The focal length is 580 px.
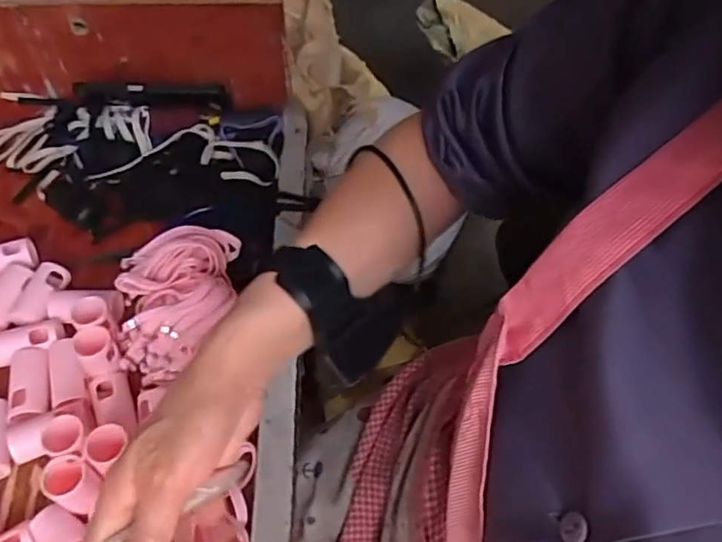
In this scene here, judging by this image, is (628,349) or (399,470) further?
(399,470)

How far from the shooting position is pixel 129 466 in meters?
0.296

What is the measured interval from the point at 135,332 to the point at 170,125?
280mm

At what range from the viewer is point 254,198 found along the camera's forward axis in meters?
0.693

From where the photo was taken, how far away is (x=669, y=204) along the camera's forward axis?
20.1cm

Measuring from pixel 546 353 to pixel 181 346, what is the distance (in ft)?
1.140

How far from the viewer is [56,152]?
669 millimetres

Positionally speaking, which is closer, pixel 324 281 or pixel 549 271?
pixel 549 271

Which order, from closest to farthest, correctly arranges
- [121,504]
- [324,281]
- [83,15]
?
[121,504], [324,281], [83,15]

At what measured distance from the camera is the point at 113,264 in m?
0.590

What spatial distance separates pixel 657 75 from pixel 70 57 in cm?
64.9

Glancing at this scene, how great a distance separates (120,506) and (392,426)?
0.271 metres

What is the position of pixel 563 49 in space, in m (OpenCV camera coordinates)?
(0.099, -0.108, 0.288)

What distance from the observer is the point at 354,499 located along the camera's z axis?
502mm

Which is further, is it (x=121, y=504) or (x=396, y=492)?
(x=396, y=492)

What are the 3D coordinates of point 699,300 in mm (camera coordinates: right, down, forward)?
(109, 10, 192)

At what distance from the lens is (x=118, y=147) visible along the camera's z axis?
2.171 ft

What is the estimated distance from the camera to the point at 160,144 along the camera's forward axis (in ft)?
2.151

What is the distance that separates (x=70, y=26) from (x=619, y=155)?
627mm

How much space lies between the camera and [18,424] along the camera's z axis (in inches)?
18.72

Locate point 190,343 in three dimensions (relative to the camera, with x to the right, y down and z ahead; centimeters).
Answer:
(-14.6, 6.3, 49.5)

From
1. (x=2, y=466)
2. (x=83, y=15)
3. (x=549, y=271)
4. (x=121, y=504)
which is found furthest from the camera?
(x=83, y=15)

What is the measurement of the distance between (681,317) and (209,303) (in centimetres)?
38.9
